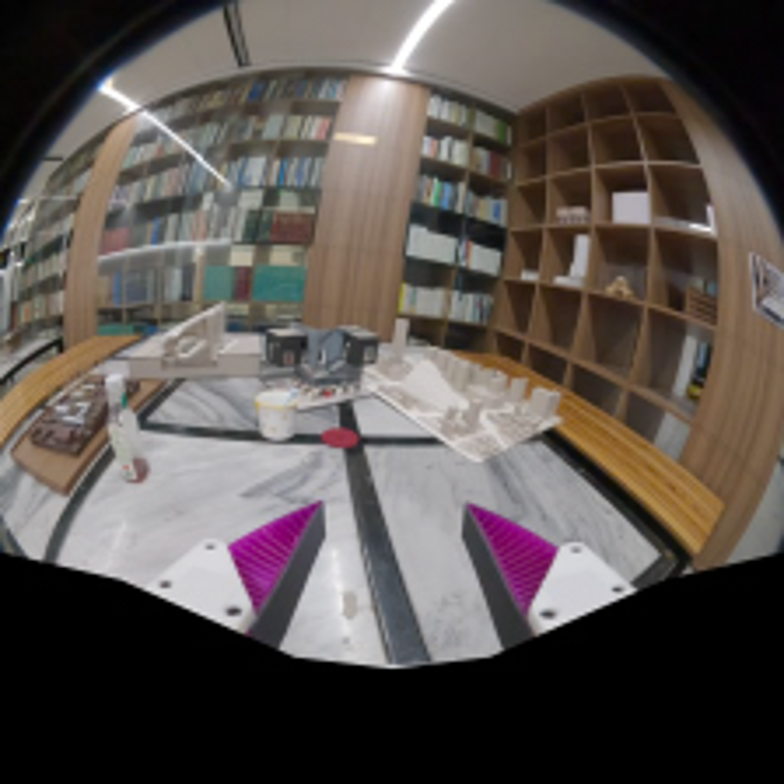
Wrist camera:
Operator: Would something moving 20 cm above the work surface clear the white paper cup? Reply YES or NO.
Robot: YES
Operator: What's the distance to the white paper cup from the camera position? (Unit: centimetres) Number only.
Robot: 62.9
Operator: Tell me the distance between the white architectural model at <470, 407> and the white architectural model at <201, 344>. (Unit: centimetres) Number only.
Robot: 91.9
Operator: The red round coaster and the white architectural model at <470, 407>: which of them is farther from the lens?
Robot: white architectural model
